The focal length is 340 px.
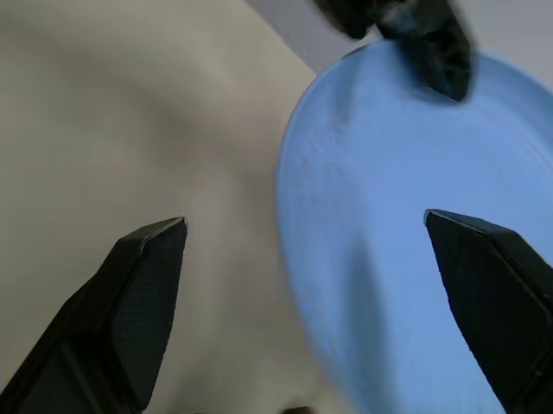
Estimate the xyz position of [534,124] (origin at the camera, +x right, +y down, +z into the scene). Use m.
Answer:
(0.142, -0.044, 0.182)

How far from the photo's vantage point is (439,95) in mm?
181

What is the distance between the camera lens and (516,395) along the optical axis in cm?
6.5

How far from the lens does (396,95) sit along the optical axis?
0.550ft

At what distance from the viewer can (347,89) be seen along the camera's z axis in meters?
0.145

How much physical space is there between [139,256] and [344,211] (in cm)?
8.8

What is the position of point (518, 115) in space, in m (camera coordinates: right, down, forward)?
(0.132, -0.049, 0.181)

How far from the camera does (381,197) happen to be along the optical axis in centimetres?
14.0

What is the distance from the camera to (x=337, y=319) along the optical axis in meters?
0.113

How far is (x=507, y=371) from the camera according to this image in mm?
67

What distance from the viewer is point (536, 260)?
6.7 centimetres

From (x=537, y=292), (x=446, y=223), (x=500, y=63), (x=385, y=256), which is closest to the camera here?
(x=537, y=292)

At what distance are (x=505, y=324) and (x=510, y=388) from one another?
0.012 m

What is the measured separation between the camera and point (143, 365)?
6.9cm

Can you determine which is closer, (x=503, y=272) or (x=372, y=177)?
(x=503, y=272)

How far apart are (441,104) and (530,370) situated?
0.150m

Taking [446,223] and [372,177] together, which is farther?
[372,177]

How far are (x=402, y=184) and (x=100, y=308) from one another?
12.8 centimetres

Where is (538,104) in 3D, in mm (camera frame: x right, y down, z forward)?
(142, -54, 180)

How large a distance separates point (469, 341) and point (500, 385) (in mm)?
12

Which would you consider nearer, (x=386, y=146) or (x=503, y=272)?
(x=503, y=272)

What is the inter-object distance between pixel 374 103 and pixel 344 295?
8.9 cm

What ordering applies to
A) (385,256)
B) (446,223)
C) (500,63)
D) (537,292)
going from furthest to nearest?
(500,63) > (385,256) > (446,223) > (537,292)
